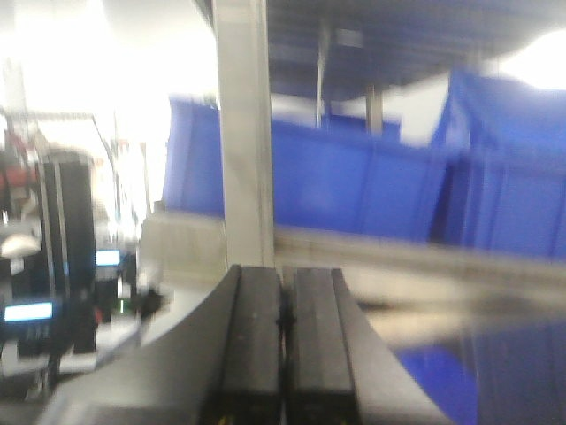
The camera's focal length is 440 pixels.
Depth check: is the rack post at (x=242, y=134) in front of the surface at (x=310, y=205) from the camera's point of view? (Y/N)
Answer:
Y
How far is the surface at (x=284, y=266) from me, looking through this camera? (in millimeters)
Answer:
579 millimeters
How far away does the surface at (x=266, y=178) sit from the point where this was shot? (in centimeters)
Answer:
57.4 centimeters
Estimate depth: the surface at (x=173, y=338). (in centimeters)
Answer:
8.0 centimeters
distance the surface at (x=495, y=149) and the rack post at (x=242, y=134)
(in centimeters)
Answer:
38.9 centimeters
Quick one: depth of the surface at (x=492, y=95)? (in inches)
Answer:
34.0 inches
